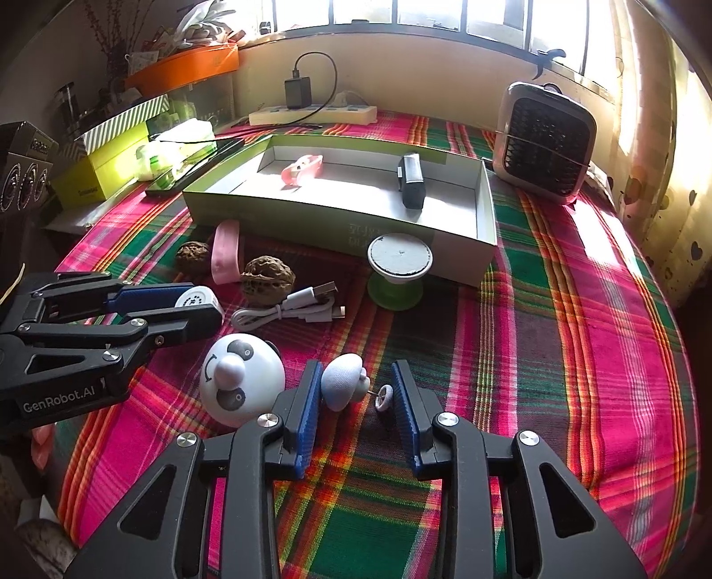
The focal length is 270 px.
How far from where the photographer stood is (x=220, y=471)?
0.06m

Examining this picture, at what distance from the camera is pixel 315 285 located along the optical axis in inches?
6.62

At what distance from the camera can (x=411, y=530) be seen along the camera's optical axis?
8.2 centimetres

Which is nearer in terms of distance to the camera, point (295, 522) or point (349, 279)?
point (295, 522)

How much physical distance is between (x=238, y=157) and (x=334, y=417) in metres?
0.26

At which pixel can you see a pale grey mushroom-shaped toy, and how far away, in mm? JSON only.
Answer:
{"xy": [342, 380], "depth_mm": 104}

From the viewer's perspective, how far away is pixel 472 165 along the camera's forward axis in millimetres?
231

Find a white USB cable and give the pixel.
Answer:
(293,307)

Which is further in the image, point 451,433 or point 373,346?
point 373,346

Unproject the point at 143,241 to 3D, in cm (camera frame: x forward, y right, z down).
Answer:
(21.1, -21.2, -5.8)

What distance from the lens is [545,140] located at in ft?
0.67

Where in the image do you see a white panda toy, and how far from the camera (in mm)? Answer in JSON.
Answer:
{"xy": [240, 379], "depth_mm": 107}

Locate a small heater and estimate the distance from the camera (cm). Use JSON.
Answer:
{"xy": [545, 142], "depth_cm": 20.6}

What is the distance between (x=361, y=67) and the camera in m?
0.43

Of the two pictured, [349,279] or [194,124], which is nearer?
[349,279]

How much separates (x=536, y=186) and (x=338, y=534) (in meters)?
0.36

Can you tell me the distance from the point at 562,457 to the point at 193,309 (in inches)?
8.05

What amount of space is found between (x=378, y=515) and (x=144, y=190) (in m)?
0.46

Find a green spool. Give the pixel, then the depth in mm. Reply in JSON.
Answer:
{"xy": [395, 271], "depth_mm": 133}

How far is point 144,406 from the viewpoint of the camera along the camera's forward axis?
0.11m

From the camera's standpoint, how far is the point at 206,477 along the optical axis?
60 millimetres

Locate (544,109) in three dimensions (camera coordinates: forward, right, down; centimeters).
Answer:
(18.4, 20.1, -19.9)

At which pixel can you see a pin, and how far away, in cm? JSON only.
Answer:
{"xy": [383, 397], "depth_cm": 11.8}
